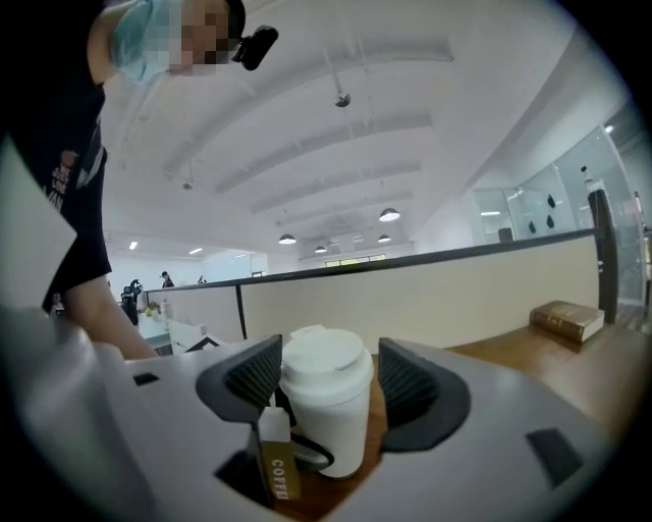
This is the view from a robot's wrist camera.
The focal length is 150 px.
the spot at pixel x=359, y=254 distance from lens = 663.2 centimeters
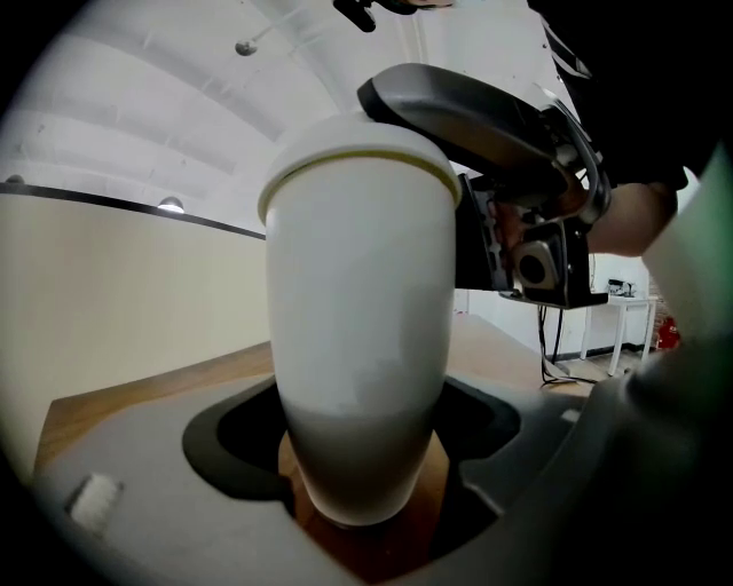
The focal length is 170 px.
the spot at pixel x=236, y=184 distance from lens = 287.8 centimeters
